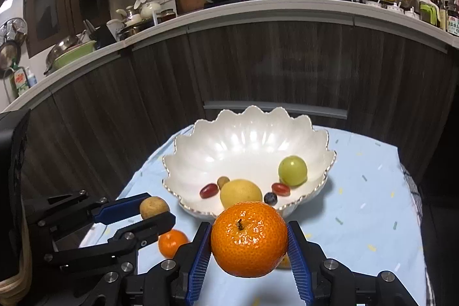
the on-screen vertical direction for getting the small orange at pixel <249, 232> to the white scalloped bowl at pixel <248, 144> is up
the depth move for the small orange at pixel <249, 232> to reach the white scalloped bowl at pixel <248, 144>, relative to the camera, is farther
